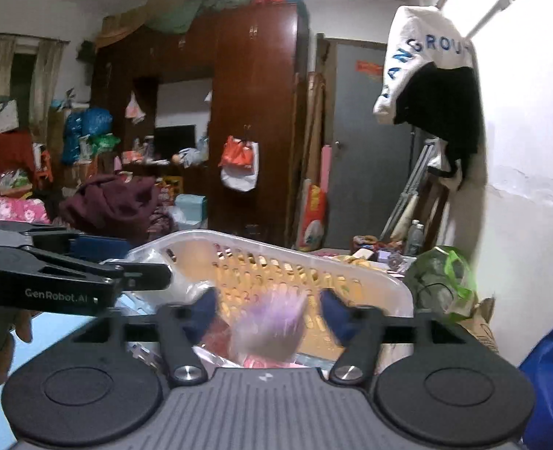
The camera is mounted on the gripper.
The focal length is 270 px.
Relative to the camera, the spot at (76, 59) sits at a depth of 2.46 m.
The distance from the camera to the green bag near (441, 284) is 0.77 m.
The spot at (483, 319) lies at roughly 0.65 m from the camera.
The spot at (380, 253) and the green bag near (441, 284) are 0.61 m apart.
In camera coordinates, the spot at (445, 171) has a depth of 1.04 m.
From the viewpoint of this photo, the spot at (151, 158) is 2.83 m away.
